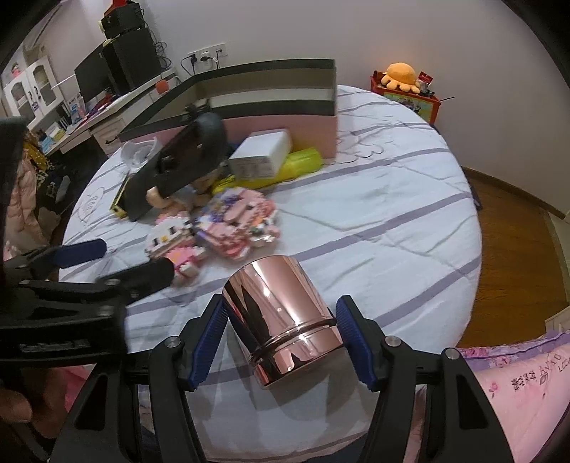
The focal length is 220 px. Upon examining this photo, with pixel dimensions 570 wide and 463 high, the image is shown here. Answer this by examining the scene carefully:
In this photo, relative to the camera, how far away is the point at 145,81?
0.777 m

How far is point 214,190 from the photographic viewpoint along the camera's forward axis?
0.185 m

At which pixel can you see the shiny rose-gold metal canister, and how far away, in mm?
(281, 317), 85 mm

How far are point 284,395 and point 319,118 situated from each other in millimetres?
204

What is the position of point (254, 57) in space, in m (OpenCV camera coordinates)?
(-0.141, -1.000, 0.851)

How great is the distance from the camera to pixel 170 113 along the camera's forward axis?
0.297m

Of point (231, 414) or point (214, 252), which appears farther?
point (214, 252)

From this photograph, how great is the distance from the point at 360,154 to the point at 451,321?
0.559 ft

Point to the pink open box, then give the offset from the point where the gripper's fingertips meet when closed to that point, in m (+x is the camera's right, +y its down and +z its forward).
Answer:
(285,125), offset (0.003, -0.145, 0.050)

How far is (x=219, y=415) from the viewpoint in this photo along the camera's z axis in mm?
93

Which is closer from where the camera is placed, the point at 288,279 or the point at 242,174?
the point at 288,279

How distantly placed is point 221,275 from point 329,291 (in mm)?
72

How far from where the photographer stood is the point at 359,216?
156 millimetres

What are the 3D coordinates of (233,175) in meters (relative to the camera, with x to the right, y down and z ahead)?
(-0.043, -0.063, 0.190)

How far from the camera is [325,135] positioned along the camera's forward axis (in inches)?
7.04

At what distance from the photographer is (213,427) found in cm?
8.9

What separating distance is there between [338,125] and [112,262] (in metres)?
0.289

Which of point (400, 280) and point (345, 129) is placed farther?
point (345, 129)

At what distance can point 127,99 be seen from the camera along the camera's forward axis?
2.264 ft
